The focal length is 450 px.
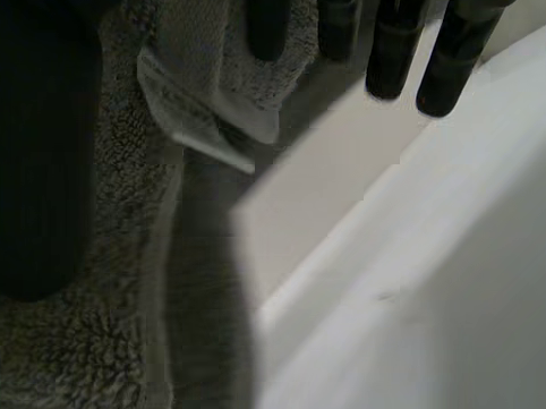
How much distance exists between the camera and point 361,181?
0.652 m

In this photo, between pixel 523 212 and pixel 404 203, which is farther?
pixel 404 203

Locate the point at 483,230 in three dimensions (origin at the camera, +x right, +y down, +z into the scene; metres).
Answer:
(0.155, 0.019, 0.336)

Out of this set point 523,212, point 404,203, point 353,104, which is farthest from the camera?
point 353,104

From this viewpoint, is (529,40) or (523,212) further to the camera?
(529,40)

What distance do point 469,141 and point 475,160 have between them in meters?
0.068

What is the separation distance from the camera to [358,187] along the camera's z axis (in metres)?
0.646

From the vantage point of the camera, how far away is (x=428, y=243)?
0.380 meters

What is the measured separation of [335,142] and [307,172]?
0.234 ft

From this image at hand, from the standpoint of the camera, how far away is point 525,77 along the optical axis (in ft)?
1.827

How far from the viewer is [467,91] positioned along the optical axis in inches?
27.86

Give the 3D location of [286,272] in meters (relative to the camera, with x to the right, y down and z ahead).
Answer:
(0.016, 0.088, 0.579)

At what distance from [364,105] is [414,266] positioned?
37.2cm

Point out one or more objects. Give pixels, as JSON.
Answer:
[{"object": "white label", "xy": [193, 117]}, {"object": "towel", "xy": [41, 367]}]

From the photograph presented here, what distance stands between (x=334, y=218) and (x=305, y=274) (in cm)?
10.5

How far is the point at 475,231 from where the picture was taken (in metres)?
0.342

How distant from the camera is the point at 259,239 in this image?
57.2 cm

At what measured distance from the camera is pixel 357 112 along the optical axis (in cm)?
67.5
